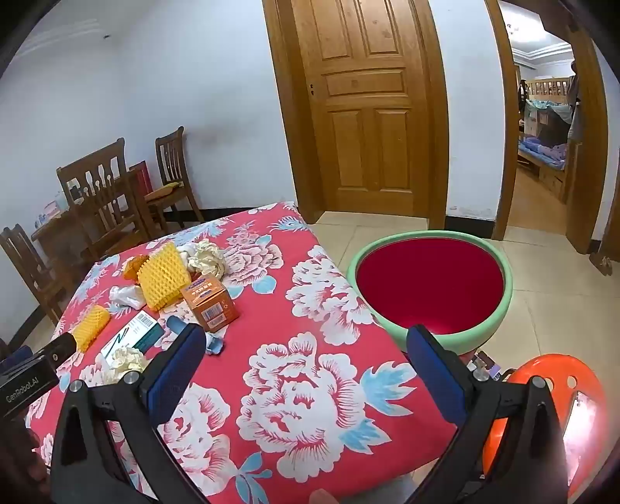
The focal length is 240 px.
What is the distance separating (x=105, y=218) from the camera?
0.891 m

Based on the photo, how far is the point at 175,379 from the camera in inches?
2.83

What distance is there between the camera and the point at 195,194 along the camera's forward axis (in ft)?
6.455

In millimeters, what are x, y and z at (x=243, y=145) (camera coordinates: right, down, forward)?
(-466, -802, 1544)

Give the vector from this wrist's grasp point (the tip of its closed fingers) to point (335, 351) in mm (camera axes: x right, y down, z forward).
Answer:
(24, 51, 78)

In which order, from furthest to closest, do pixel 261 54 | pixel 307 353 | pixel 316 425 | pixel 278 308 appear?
pixel 261 54 → pixel 278 308 → pixel 307 353 → pixel 316 425

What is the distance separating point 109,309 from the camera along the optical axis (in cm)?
29.8

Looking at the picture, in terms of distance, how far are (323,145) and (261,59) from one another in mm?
765

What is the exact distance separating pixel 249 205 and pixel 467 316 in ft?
5.689

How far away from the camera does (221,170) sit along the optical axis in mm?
1736

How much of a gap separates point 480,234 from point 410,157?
0.678 meters

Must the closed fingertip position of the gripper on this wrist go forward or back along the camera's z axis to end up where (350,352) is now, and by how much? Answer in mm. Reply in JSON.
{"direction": "forward", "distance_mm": 74}

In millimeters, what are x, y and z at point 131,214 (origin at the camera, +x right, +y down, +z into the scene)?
(-1001, -237, 1068)

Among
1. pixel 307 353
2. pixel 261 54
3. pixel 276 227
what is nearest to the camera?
pixel 307 353

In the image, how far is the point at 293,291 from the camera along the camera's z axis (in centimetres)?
28.8

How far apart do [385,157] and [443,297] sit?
1274 mm

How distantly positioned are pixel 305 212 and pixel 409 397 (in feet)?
5.169

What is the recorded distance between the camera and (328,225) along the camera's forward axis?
5.360 ft

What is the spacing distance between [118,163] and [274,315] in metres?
1.280

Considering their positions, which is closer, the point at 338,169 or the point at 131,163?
the point at 338,169

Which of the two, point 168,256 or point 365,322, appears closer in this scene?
point 365,322

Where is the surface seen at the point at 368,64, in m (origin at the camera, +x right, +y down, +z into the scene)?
(0.378, -1.208, 1.096)

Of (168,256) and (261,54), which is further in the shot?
(261,54)

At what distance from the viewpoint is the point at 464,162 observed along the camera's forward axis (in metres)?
1.052

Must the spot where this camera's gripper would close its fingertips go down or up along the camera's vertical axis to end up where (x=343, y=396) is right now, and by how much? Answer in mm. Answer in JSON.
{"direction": "down", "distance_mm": 77}

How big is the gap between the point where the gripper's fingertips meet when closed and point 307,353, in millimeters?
98

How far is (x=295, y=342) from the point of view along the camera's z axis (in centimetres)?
22.3
